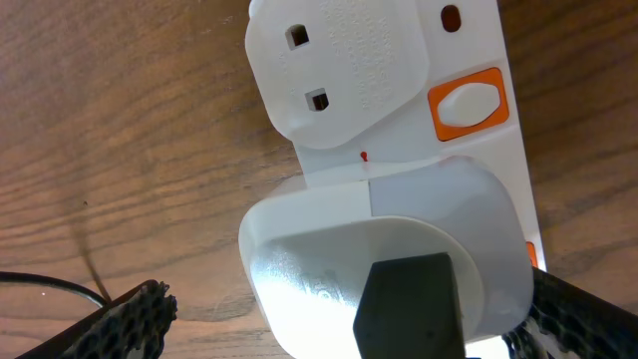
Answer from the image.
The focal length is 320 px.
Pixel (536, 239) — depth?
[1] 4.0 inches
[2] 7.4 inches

1

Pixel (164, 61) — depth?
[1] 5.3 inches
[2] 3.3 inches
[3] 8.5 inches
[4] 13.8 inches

1

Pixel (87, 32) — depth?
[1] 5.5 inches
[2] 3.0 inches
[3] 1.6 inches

1

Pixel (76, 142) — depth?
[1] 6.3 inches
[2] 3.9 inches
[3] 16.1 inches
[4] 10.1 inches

1

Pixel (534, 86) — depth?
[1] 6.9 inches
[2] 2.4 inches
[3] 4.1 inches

3

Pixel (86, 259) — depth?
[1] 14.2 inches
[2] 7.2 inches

2

